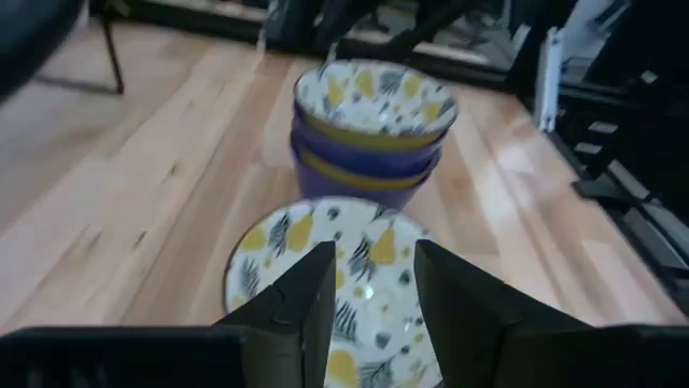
Query: pointing at the top bowl located at (383, 108): required horizontal and vertical move
(A) 0.021 meters right / 0.025 meters down (B) 0.021 meters left / 0.025 meters down (C) 0.021 meters right / 0.025 meters up (D) 0.021 meters left / 0.025 meters up
Result: (C) 0.021 meters right / 0.025 meters up
Query: Which way is the patterned mini bowl located at (319, 184) from the fingertips, left or right, and how far?
(A) 0.031 meters right (B) 0.031 meters left
Result: (B) 0.031 meters left
Query: The top bowl located at (383, 108) is how far from the camera?
(A) 0.182 meters (B) 0.306 meters
Result: (B) 0.306 meters
